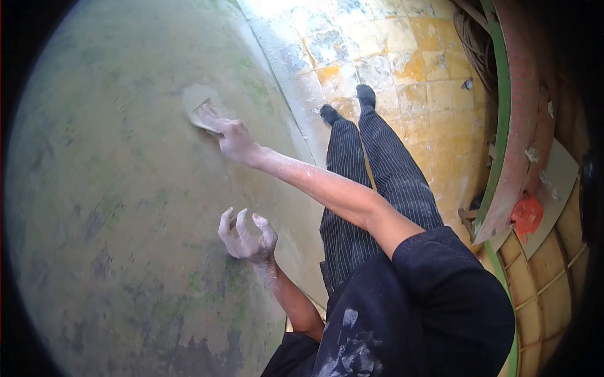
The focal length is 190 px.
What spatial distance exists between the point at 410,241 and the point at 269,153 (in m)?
0.28

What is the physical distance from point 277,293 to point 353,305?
0.19 metres

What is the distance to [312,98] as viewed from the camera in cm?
95.9

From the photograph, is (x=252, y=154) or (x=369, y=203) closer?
(x=369, y=203)

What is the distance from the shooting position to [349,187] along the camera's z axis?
317 mm

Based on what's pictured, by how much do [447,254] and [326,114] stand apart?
0.99 m

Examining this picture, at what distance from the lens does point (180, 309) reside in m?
0.20

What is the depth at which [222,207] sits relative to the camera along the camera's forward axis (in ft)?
1.16

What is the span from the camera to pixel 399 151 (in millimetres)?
643

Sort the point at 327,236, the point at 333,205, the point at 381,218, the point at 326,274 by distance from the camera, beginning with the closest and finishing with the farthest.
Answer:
the point at 381,218 < the point at 333,205 < the point at 326,274 < the point at 327,236

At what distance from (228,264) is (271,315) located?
18.9 centimetres

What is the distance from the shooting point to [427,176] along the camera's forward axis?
1228 mm

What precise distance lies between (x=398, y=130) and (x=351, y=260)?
3.064ft

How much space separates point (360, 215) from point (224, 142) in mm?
281

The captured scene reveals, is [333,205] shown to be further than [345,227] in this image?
No

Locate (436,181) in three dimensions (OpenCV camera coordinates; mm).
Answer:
(1070, -129, 1235)

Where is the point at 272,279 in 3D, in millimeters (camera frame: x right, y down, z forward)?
(-55, 163, 361)

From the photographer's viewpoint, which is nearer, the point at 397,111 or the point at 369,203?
the point at 369,203

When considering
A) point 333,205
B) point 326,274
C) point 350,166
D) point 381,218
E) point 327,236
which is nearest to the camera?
point 381,218

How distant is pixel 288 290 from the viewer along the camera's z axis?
0.37 meters

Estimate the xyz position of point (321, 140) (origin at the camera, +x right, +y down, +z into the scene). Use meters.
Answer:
(0.131, -0.351, 1.140)

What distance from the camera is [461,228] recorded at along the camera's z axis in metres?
1.51

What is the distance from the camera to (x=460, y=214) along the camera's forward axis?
137.0cm
